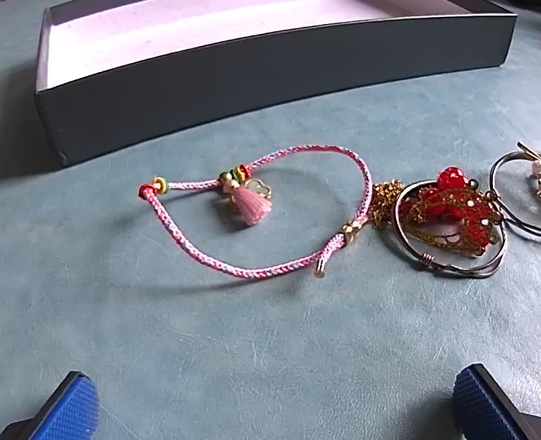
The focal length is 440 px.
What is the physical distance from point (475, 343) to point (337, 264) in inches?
2.09

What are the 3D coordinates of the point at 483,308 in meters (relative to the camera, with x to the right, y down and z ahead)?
(0.071, 0.028, 0.130)

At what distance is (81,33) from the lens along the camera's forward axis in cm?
29.1

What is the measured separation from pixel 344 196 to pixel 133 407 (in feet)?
0.358

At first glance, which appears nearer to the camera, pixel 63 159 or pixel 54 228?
pixel 54 228

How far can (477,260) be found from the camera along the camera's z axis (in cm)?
14.4

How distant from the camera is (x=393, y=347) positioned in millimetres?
121

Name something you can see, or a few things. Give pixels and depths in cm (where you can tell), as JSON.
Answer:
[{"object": "pink cord bracelet", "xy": [257, 218]}, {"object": "open box", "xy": [278, 84], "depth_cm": 21.0}]

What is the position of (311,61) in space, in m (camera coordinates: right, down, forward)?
(0.020, -0.079, 0.208)

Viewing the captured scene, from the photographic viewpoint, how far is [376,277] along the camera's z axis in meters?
0.140

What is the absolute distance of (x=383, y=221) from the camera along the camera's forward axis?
0.518ft

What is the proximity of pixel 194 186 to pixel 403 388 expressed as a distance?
0.355 feet

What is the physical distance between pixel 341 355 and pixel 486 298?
0.181 feet

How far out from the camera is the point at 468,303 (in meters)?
0.131

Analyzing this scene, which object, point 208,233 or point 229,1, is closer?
point 208,233

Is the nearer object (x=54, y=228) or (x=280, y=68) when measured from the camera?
(x=54, y=228)

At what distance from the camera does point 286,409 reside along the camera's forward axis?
0.357ft

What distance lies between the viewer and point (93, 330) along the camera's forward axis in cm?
12.7
